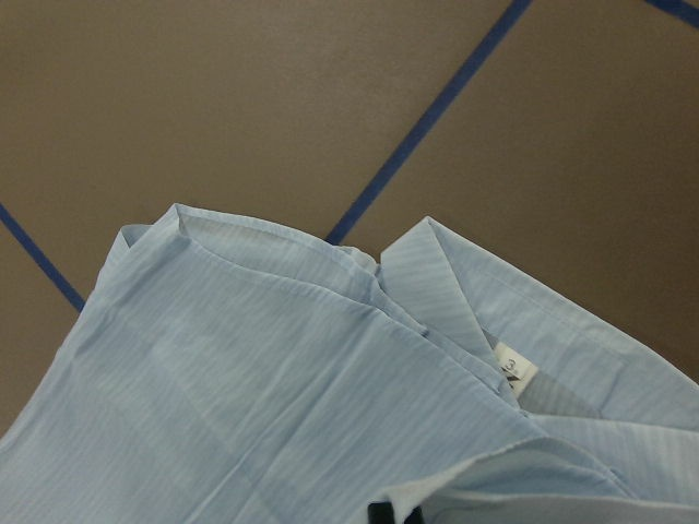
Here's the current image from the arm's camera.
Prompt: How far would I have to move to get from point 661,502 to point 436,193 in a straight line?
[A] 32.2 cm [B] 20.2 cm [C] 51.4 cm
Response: [B] 20.2 cm

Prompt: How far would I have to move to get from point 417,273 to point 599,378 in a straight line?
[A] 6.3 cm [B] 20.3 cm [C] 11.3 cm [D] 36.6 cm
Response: [C] 11.3 cm

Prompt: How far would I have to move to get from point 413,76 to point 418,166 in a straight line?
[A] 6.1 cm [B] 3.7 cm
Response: [A] 6.1 cm

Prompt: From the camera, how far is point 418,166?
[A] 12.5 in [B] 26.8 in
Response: [A] 12.5 in

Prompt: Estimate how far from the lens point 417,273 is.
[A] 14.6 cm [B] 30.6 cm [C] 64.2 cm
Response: [B] 30.6 cm

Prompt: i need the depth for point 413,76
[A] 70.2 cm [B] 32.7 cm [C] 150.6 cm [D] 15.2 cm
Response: [B] 32.7 cm

